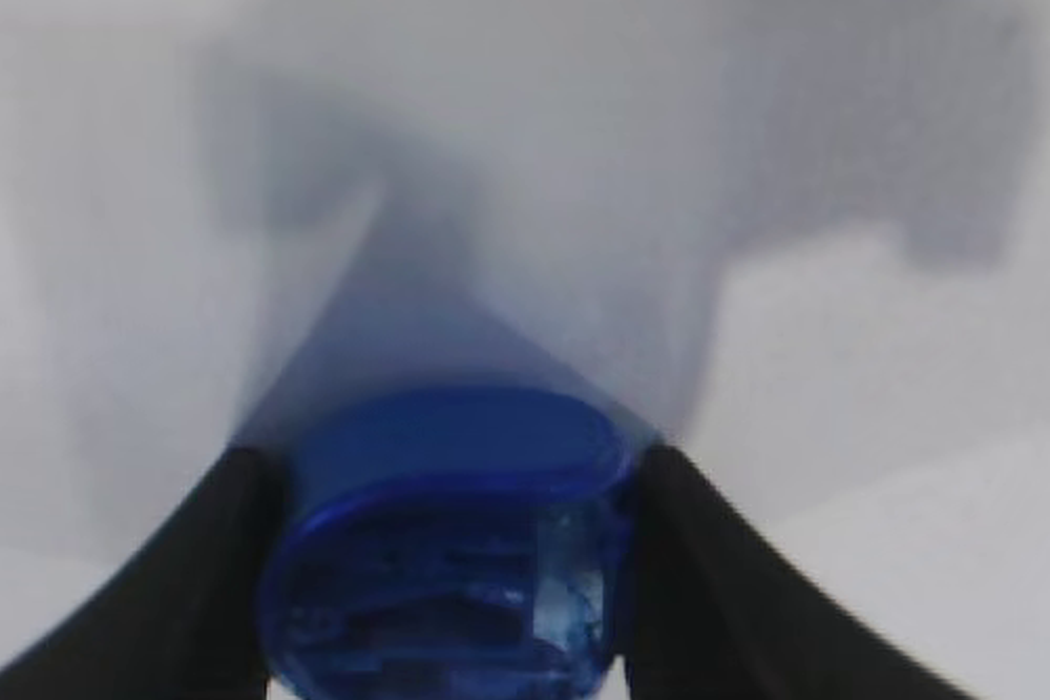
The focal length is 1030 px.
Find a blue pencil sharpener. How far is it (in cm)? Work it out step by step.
Location: (442, 600)
Opposite edges: (278, 546), (621, 577)
Apparent size = √((621 − 278)² + (577 − 546)²) = 344 px
Real size ≈ 3.5 cm
Distance = focal length × real size ÷ apparent size = 1030 × 3.5 ÷ 344 = 10.5 cm
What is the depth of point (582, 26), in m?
0.09
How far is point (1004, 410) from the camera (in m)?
0.11
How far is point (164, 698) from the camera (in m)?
0.07
